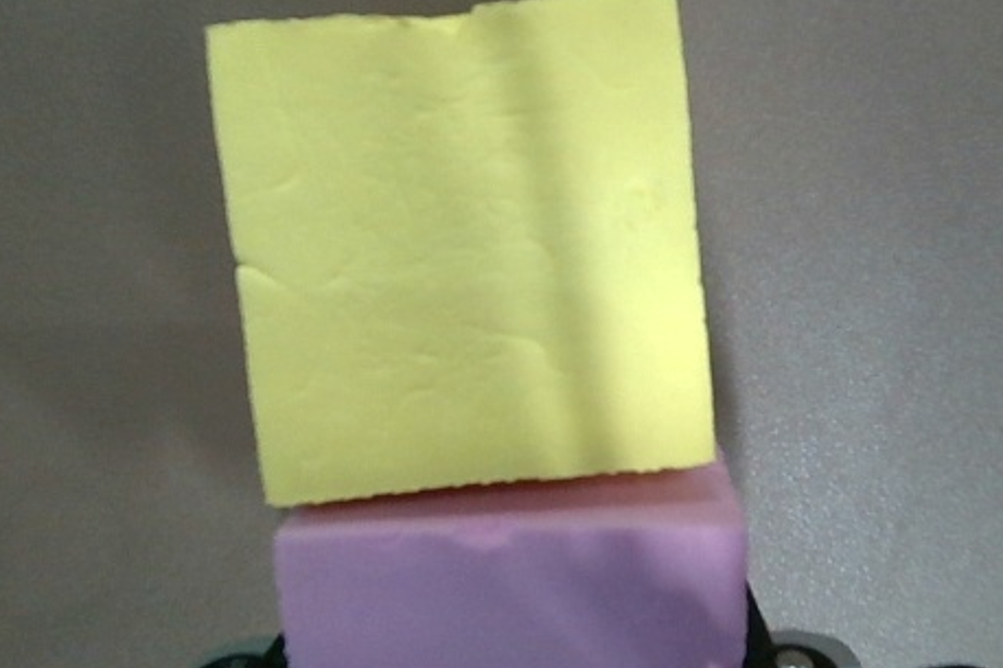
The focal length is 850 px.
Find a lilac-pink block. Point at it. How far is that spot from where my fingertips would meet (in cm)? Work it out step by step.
Where the fingertips would meet: pixel (538, 577), depth ≈ 16.4 cm
Lilac-pink block: pixel (517, 636), depth ≈ 11.3 cm
Ahead = object depth - fingertip depth = 11.3 - 16.4 = -5.1 cm
Right of the fingertips ≈ 0.1 cm
Down from the fingertips ≈ -1.0 cm
Distance = √(ahead² + right² + down²) = √((-5.1)² + 0.1² + (-1.0)²) = 5.2 cm
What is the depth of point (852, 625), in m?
0.175
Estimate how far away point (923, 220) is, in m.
0.168
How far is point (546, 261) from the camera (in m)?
0.110
